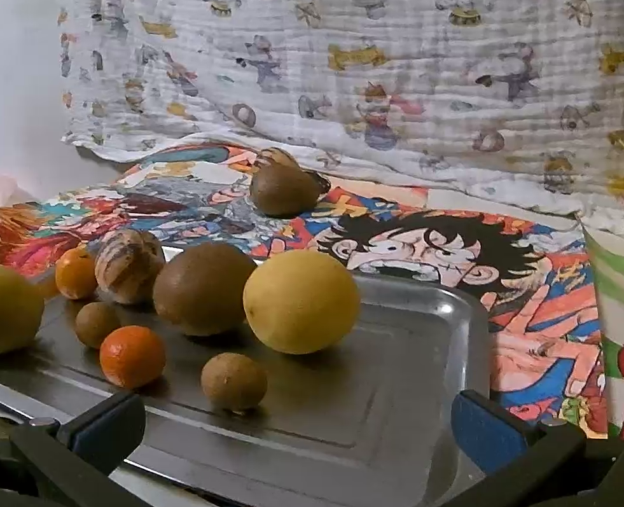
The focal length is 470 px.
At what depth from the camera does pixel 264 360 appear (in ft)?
0.815

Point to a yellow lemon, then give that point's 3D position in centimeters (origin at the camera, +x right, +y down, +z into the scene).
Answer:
(301, 303), at (-0.5, 2.4, 23.1)

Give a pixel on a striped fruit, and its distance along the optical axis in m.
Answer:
[129, 266], 0.281 m

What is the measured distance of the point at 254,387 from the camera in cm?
20.4

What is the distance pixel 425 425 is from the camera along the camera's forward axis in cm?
20.0

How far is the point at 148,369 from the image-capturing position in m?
0.217

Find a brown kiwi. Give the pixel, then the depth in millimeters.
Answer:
(204, 287), 251 millimeters

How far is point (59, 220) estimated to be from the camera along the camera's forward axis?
0.421m

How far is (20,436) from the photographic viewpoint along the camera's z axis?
7.3cm

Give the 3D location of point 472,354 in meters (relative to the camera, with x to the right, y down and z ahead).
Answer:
(0.083, 0.051, 0.232)

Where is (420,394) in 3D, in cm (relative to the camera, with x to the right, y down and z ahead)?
(5.3, 6.8, 22.2)

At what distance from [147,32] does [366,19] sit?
343 mm

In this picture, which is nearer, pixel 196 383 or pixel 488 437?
pixel 488 437

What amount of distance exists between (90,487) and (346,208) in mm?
422

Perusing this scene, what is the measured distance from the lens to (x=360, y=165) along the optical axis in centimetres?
55.5

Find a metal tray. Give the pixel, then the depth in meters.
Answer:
(355, 413), 0.210 meters

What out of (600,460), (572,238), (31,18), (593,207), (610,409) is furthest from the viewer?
(31,18)

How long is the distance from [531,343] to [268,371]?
144 mm

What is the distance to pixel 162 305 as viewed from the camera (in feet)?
0.833

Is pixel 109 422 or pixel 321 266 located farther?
pixel 321 266

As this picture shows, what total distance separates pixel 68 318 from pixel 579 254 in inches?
14.42
